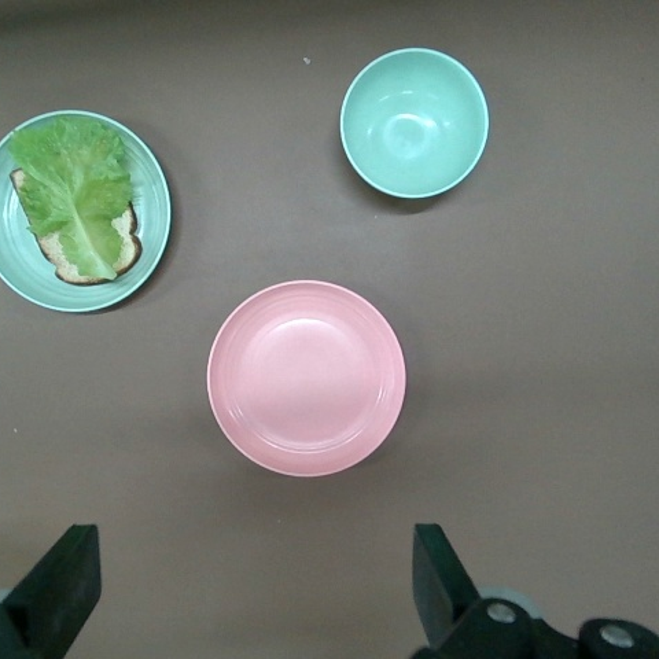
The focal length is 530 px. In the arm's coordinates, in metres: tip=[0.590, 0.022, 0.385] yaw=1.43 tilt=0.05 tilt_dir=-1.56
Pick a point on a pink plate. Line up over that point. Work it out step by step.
Pink plate: pixel (306, 370)
Spot straight below the gripper: (300, 359)
Gap right in the picture ~ 0.007 m
Gap up in the picture ~ -0.011 m
Picture right, in the arm's axes = (cos(yaw), sin(yaw)) = (cos(1.43), sin(1.43)) = (0.140, 0.990)
Picture up, in the arm's axes = (-sin(yaw), cos(yaw)) = (-0.990, 0.140)
Move = gap right * picture right + gap up * picture up = 0.007 * (0.140, 0.990) + (-0.011) * (-0.990, 0.140) = (0.012, 0.005) m
Goal = tip + move = (0.590, 0.022) + (0.012, 0.005) = (0.602, 0.027) m
Distance to move = sqrt(0.012**2 + 0.005**2) = 0.013 m
Lined up before the move (within 0.02 m)? 0.013 < 0.02, so yes
